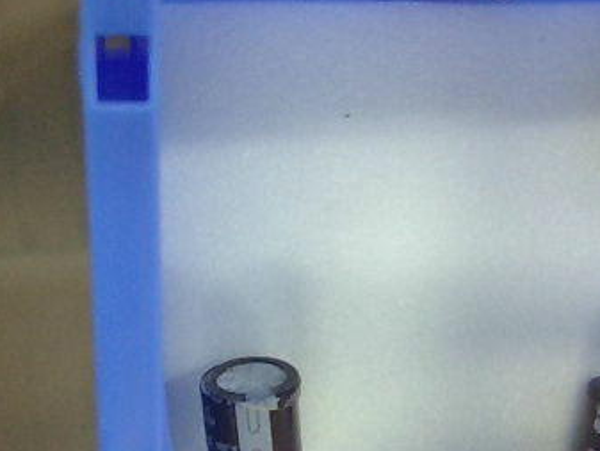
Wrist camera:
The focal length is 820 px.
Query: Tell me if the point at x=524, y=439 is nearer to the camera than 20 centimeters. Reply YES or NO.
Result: NO
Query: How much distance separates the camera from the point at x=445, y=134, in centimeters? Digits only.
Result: 26.8
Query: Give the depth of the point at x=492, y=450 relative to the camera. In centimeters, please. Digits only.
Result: 30.3
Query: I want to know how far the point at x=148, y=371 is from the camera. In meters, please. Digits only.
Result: 0.151
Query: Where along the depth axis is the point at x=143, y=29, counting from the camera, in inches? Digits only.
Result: 5.0
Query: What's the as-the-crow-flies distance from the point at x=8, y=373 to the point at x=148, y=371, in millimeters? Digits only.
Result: 129
